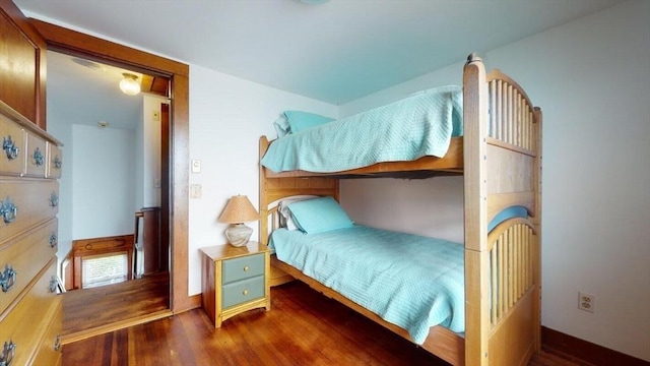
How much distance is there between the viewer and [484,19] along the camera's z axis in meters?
1.52

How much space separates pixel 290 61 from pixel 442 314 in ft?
6.74

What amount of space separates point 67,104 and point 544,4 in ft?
16.4

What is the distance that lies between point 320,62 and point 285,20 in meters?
0.58

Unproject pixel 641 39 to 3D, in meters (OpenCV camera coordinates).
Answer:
(1.75, -0.80, 1.34)

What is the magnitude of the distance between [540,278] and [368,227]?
143 cm

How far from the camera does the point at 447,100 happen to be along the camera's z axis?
1062 millimetres

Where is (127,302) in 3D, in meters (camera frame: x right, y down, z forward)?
(-1.73, 1.04, 2.11)

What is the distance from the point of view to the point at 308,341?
5.43 feet

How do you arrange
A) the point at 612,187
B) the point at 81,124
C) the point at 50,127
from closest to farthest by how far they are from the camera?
the point at 612,187 < the point at 50,127 < the point at 81,124

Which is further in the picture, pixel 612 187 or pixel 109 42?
pixel 109 42

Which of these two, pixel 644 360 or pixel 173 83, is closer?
pixel 644 360

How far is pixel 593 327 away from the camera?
1.47 metres

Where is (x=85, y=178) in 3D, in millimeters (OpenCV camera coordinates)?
(-4302, -82, 4344)

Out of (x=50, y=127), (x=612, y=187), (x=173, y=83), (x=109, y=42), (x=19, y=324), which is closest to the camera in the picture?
(x=19, y=324)

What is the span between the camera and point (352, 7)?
1418 millimetres

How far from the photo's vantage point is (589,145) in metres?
1.49

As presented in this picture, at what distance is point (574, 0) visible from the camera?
136 centimetres

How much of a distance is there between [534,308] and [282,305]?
184 cm

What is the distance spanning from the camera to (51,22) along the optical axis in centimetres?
153

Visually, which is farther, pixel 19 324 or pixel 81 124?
pixel 81 124

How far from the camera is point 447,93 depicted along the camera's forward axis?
108 centimetres

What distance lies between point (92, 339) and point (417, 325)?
212 centimetres
